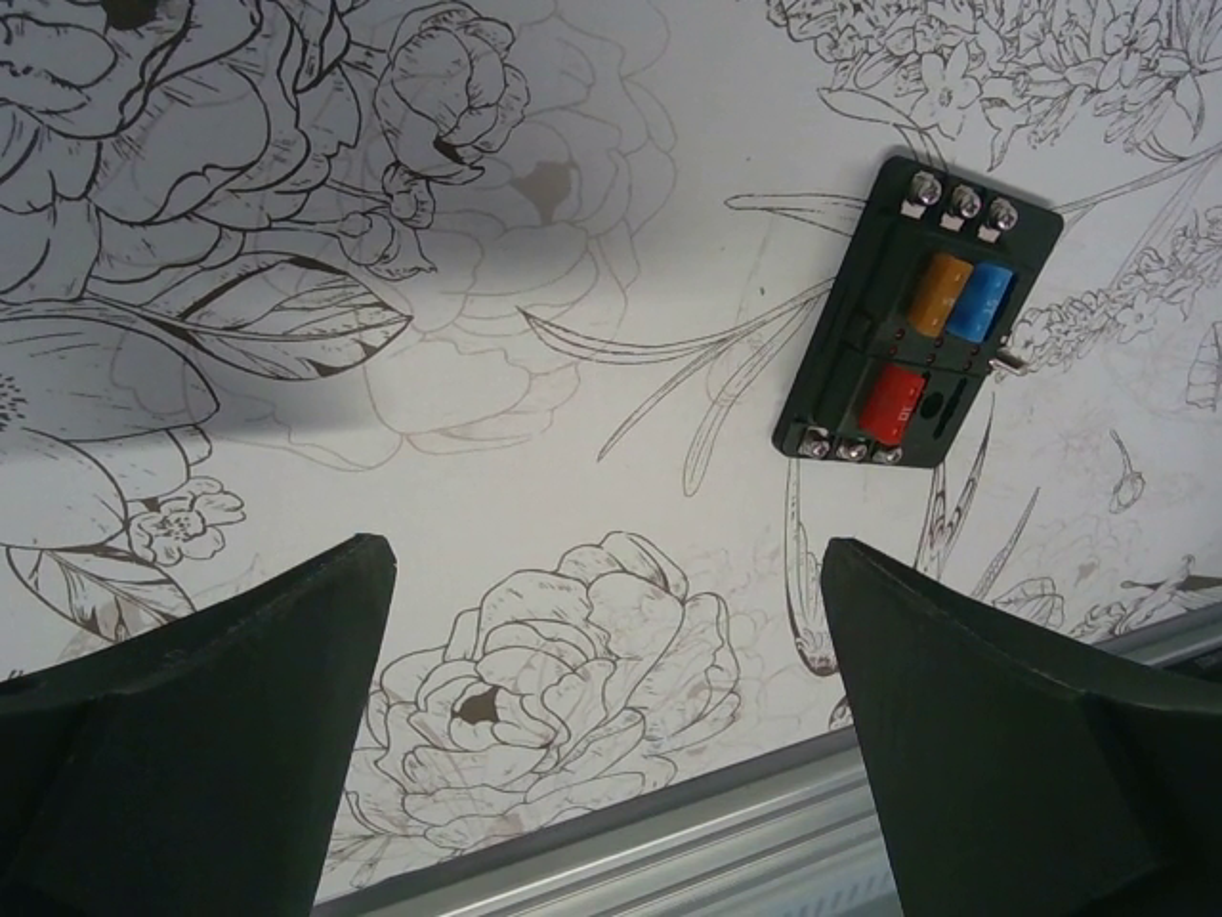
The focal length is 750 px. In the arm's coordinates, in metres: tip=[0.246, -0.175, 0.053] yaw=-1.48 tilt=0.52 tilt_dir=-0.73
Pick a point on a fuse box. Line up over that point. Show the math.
Fuse box: at (917, 316)
Where the gripper would land: (512, 441)
Error right in the image ≈ 0.098 m
Error up in the image ≈ 0.029 m
Image right, in the arm's axes = (cos(yaw), sin(yaw)) = (cos(-1.48), sin(-1.48)) = (0.091, -0.996)
Image up, in the arm's axes = (-sin(yaw), cos(yaw)) = (0.996, 0.091)
Move = error right × image right + error up × image up = 0.098 × (0.091, -0.996) + 0.029 × (0.996, 0.091) = (0.038, -0.095) m
Goal = tip + move = (0.246, -0.175) + (0.038, -0.095) = (0.284, -0.270) m
Distance to move = √(0.038² + (-0.095)²) = 0.102 m
Lined up before moving (within 0.02 m)? 0.102 ≥ 0.02, so no
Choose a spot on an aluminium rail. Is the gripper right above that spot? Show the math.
Aluminium rail: at (764, 841)
Where the gripper would land: (512, 441)
Error right in the image ≈ 0.104 m
Error up in the image ≈ -0.235 m
Image right, in the arm's axes = (cos(yaw), sin(yaw)) = (cos(-1.48), sin(-1.48)) = (0.091, -0.996)
Image up, in the arm's axes = (-sin(yaw), cos(yaw)) = (0.996, 0.091)
Move = error right × image right + error up × image up = 0.104 × (0.091, -0.996) + (-0.235) × (0.996, 0.091) = (-0.225, -0.125) m
Goal = tip + move = (0.246, -0.175) + (-0.225, -0.125) = (0.021, -0.300) m
Distance to move = √((-0.225)² + (-0.125)²) = 0.257 m
Lined up (within 0.02 m)? 0.257 ≥ 0.02, so no
